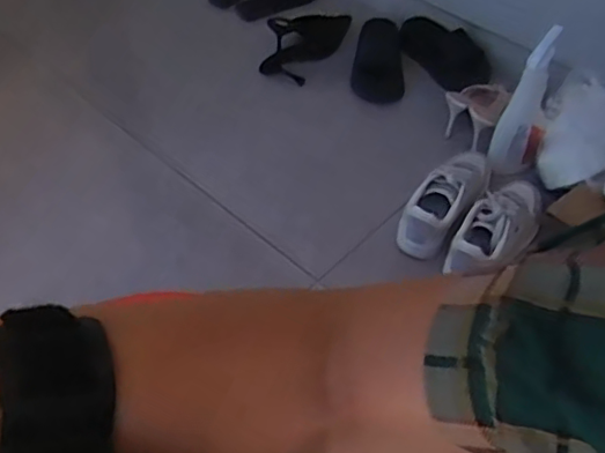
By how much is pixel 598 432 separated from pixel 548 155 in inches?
37.90

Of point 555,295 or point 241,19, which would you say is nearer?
point 555,295

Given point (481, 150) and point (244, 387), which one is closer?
point (244, 387)

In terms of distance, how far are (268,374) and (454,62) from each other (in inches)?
48.20

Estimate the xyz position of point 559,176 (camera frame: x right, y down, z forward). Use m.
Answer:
(0.414, -0.082, 1.096)

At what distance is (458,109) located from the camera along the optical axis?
118.2 centimetres

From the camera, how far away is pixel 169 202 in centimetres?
117.3

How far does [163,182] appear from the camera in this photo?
119.5 centimetres

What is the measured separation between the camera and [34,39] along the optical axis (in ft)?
6.199

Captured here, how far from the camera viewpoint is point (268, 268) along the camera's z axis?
110.1 cm

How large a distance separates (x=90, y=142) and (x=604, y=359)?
129.4 centimetres

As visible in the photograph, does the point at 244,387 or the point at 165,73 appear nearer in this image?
the point at 244,387

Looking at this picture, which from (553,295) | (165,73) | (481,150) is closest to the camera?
(553,295)

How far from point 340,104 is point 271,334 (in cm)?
107.8

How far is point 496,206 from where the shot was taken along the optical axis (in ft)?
3.411

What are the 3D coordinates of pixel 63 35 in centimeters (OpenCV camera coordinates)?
(-67.6, -54.0, 186.7)

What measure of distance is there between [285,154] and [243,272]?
25.5 centimetres

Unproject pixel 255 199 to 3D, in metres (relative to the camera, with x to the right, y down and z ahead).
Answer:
(-0.083, -0.048, 1.187)

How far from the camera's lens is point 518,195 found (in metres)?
1.086

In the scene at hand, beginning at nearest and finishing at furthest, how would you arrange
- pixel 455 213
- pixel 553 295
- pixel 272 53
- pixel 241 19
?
pixel 553 295 < pixel 455 213 < pixel 272 53 < pixel 241 19

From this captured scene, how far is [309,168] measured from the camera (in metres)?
1.215

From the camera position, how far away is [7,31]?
1.904m

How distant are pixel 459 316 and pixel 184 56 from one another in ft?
5.315
